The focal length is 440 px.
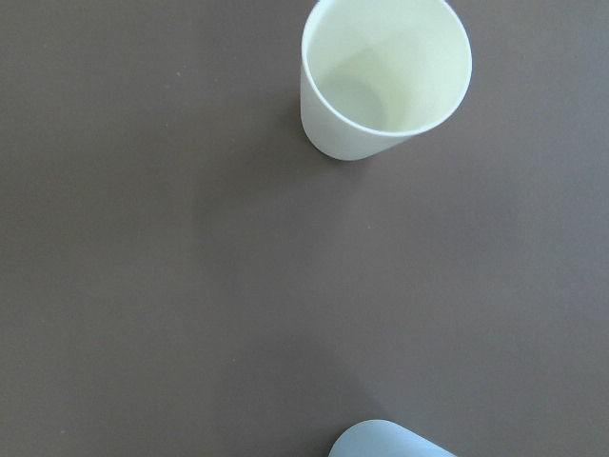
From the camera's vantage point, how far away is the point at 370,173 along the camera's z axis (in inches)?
10.77

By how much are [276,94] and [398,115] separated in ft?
0.244

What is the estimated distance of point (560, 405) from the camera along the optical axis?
0.277m

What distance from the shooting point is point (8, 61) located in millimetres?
249

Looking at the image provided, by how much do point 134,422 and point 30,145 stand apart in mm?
164

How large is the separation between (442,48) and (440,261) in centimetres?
12.4

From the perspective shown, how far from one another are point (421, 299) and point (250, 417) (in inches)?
4.78

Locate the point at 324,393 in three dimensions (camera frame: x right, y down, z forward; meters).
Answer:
(0.011, 0.094, 0.257)

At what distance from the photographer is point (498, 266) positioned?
0.280 meters

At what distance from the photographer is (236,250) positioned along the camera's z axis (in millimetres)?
257

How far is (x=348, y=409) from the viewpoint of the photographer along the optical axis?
0.846 feet

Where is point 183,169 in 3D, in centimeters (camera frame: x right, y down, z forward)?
(-7.1, -3.6, 25.8)

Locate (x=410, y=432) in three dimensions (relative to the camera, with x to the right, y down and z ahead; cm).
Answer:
(5.7, 10.9, 24.0)

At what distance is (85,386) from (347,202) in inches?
7.07

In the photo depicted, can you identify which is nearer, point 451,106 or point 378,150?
point 451,106

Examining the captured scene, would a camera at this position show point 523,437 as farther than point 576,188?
No

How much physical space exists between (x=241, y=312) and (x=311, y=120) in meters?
0.115

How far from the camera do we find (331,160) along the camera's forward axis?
0.271m

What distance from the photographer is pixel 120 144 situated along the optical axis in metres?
0.254

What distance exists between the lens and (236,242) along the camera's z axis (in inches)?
10.15

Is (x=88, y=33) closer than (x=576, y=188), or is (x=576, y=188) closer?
(x=88, y=33)

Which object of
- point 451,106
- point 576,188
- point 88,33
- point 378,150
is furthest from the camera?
point 576,188

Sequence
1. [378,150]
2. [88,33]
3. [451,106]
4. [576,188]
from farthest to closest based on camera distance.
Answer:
[576,188]
[88,33]
[378,150]
[451,106]
